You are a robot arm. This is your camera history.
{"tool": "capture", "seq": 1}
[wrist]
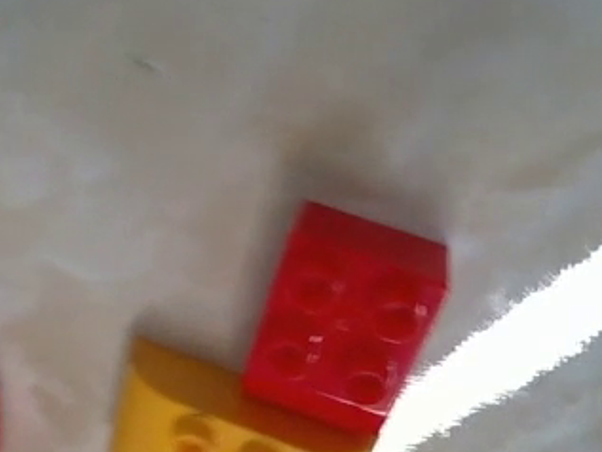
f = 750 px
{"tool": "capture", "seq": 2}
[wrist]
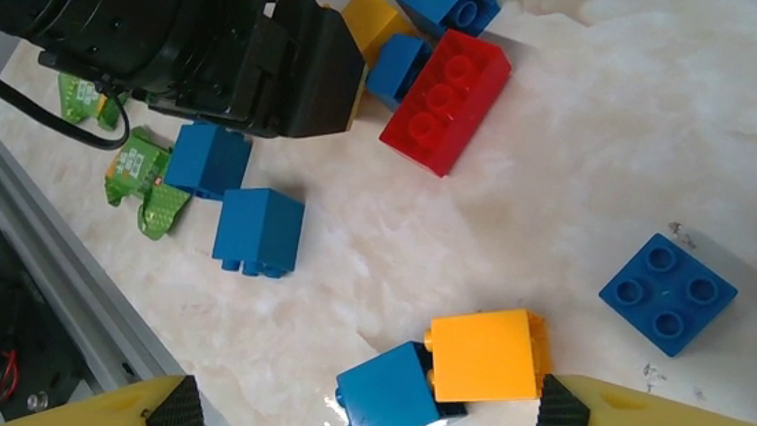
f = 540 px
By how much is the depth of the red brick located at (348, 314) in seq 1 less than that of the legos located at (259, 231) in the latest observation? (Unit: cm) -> 12.9
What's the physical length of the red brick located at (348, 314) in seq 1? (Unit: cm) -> 4.4
